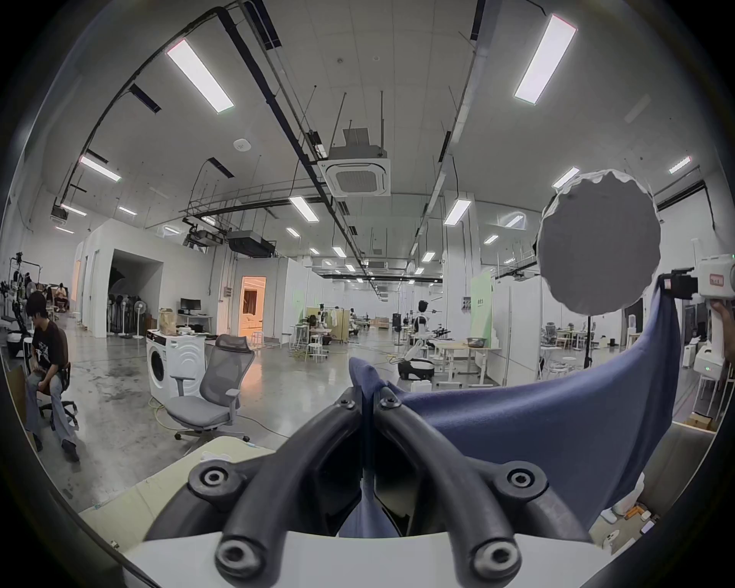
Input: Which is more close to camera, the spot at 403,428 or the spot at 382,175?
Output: the spot at 403,428
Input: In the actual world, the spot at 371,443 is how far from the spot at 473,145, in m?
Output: approximately 5.67 m
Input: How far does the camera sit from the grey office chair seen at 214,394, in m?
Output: approximately 1.43 m
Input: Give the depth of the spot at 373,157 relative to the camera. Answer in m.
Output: approximately 2.60 m
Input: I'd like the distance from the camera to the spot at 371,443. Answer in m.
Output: approximately 0.08 m
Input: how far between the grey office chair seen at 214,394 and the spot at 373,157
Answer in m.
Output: approximately 3.29 m
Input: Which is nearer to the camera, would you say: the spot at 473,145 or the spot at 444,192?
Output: the spot at 473,145
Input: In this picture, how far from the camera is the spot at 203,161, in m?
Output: approximately 4.29 m
